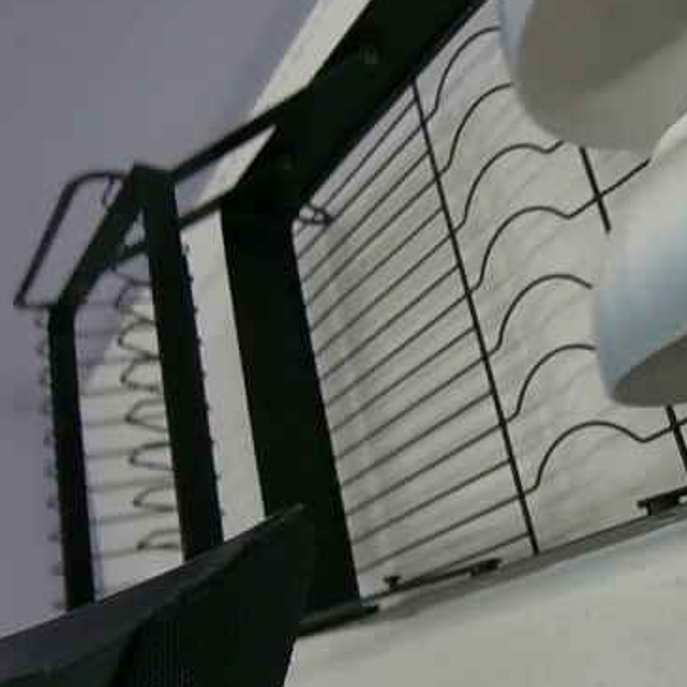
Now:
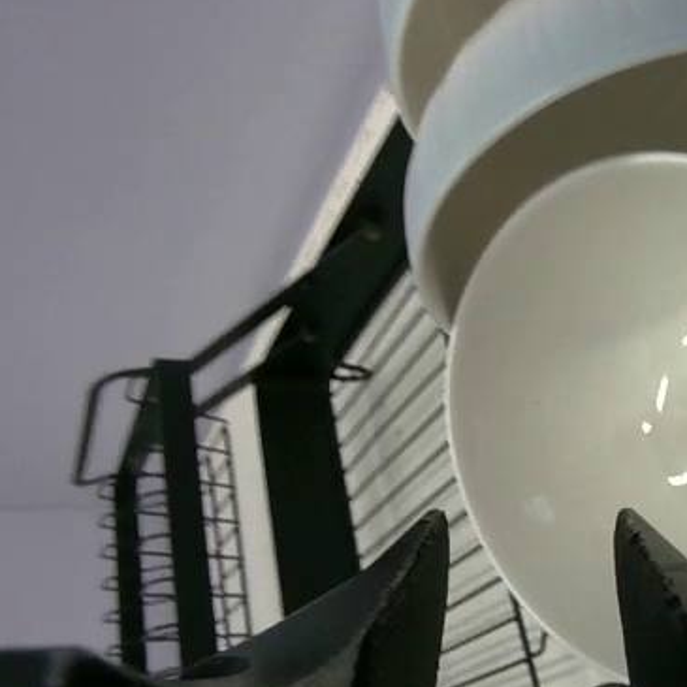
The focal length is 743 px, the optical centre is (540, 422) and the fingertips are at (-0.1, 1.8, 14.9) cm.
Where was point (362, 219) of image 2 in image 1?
[364, 40]
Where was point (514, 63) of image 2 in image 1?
out of view
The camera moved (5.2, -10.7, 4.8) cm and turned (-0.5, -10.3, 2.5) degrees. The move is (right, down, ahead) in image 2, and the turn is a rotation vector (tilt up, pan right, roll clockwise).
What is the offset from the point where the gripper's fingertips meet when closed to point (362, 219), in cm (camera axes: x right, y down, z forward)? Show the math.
Same point in image 1: (364, 40)
Lens distortion: small
With the camera's turn undone = (364, 40) rotated by (0.5, 10.3, -2.5) degrees = (484, 47)
Shift in y = 47 − 219 = -172 px
Pixels from centre = 47 − 422 = -375 px
Depth = (focal length × move down − pixels from centre × move ahead) ÷ shift = (743 × (-10.7) − (-375) × 4.8) ÷ (-172) = (-7950.1 − (-1800)) ÷ (-172) = -6150.1 ÷ (-172) = 35.8 cm
Right of the camera = (x − centre x) × depth ÷ focal length = (362 − 540) × 35.8 ÷ 743 = -8.6 cm
Down from the camera = (y − centre y) × depth ÷ focal length = (219 − 422) × 35.8 ÷ 743 = -9.8 cm
From the fingertips = (right, down, depth) − fingertips = (-8.6, -9.8, 35.8) − (-0.1, 1.8, 14.9) = (-8.5, -11.6, 20.9) cm
Between the fingers? no
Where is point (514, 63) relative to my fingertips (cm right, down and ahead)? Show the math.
Same point in image 1: out of view, so can't triangulate
Depth ≈ 14.4 cm
Right of the camera = (x − centre x) × depth ÷ focal length = (514 − 540) × 14.4 ÷ 743 = -0.5 cm
Down from the camera = (y − centre y) × depth ÷ focal length = (63 − 422) × 14.4 ÷ 743 = -7.0 cm
From the fingertips = (right, down, depth) − fingertips = (-0.5, -7.0, 14.4) − (-0.1, 1.8, 14.9) = (-0.4, -8.8, -0.5) cm
Between the fingers? no
